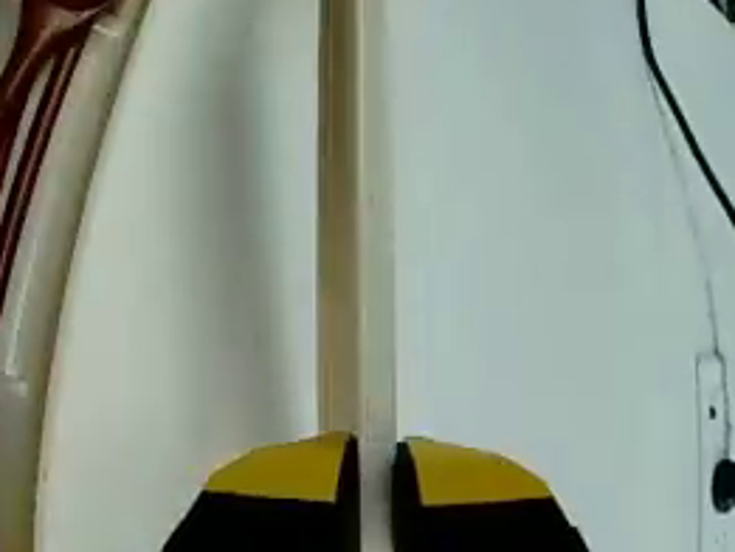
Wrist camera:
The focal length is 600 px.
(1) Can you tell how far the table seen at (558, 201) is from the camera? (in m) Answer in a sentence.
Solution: The table seen at (558, 201) lies at roughly 0.285 m from the camera.
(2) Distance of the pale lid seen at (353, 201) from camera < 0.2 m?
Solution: Yes
